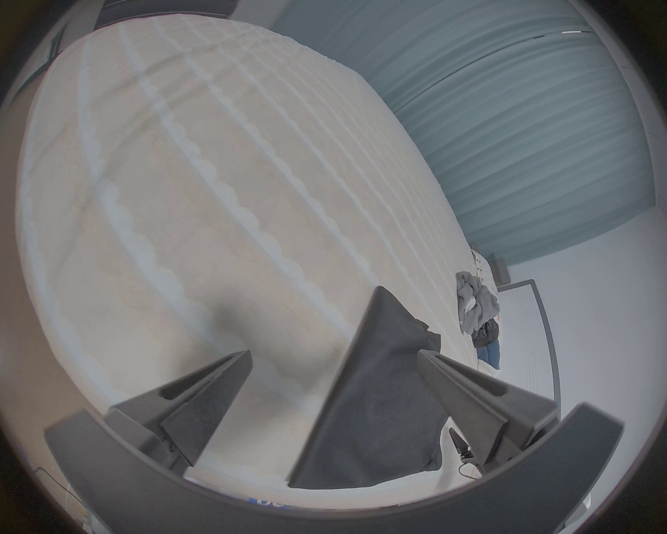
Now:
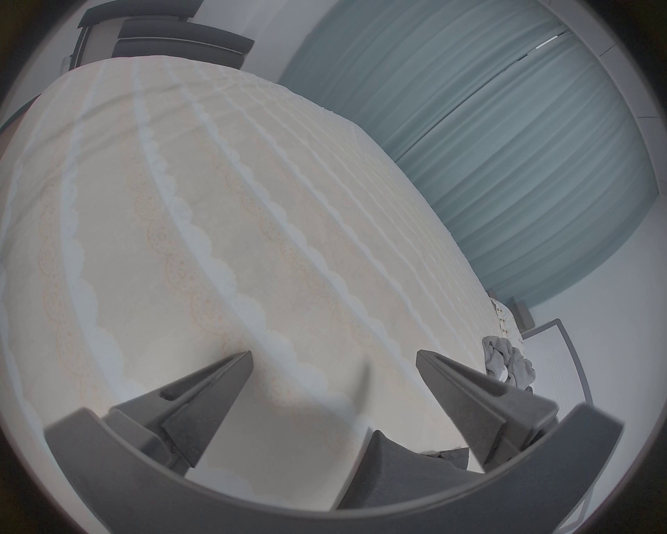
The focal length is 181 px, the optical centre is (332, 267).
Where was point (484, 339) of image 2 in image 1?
[457, 273]
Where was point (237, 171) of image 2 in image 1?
[288, 124]
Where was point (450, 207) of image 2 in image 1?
[443, 160]
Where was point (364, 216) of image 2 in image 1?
[368, 161]
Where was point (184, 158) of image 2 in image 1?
[253, 112]
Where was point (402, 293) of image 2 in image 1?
[393, 216]
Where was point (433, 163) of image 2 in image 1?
[432, 117]
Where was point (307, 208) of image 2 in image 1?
[333, 152]
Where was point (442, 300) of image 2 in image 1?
[423, 231]
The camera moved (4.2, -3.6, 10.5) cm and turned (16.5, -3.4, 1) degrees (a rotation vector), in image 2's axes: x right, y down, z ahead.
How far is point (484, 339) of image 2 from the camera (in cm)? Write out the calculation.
Match in image 1: (457, 273)
Lens distortion: too large to triangulate
Depth ≈ 40.6 cm
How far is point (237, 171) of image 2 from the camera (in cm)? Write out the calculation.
Match in image 1: (288, 124)
Lens distortion: too large to triangulate
Depth ≈ 14.9 cm
